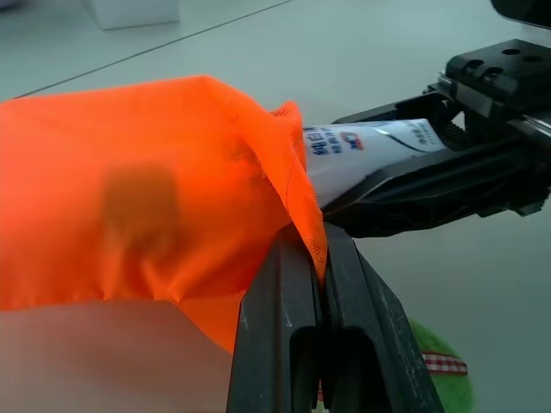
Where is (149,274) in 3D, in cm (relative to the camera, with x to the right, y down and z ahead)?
(-3.2, 1.7, 8.7)

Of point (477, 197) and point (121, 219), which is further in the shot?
point (477, 197)

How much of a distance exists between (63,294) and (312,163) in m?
0.079

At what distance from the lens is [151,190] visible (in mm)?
91

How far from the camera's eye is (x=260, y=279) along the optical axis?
2.70 inches

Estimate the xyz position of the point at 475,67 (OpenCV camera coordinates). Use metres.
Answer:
(0.077, -0.054, 0.129)

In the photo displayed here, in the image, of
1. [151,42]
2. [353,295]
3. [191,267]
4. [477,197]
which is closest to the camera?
[353,295]

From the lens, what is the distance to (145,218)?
8.9 cm

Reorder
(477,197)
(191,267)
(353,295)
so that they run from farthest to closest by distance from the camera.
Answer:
(477,197) → (191,267) → (353,295)

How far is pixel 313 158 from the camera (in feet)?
0.350

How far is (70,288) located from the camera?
0.288 feet

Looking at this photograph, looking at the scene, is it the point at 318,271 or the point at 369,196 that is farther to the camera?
the point at 369,196

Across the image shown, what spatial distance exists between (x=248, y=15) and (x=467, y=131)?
12.25 inches

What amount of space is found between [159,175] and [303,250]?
0.046m

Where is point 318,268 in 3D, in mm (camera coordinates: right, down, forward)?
(9, 13, 71)

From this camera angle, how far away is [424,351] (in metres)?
0.128

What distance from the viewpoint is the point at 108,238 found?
0.281 ft

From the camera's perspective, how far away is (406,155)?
0.114m

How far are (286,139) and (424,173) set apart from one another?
5.1cm

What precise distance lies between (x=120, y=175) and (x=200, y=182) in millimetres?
22

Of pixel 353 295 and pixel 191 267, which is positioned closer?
pixel 353 295

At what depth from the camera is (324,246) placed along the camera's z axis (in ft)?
0.241

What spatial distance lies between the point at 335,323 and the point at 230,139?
2.59 inches
